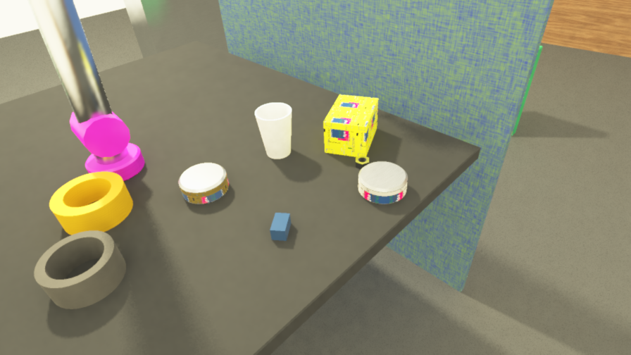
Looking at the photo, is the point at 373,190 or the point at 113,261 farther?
the point at 373,190

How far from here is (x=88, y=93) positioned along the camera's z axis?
64.9 centimetres

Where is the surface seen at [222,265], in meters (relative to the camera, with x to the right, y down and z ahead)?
(-0.140, 0.131, 0.568)

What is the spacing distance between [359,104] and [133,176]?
0.477 m

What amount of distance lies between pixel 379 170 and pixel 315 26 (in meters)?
0.631

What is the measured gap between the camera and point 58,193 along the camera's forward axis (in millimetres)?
647

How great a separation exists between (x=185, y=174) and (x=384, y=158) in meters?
0.382

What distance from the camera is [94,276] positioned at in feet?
1.670

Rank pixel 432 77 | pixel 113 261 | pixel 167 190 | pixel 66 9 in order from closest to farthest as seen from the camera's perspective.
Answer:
pixel 113 261, pixel 66 9, pixel 167 190, pixel 432 77

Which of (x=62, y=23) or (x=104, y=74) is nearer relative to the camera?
(x=62, y=23)

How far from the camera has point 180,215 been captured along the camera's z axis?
657mm

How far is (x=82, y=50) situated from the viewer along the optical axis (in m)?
0.617

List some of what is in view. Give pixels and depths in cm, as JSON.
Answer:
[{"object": "block", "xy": [280, 226], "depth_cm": 59.3}, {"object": "can", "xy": [382, 182], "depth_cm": 64.3}, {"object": "cup", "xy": [275, 129], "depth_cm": 72.2}]

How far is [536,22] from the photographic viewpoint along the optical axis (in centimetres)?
70.7

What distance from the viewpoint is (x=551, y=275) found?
4.112 feet

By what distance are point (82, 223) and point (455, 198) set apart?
0.880 meters

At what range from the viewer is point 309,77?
48.85 inches

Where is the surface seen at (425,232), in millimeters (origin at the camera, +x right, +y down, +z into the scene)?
(350, 175, 1202)
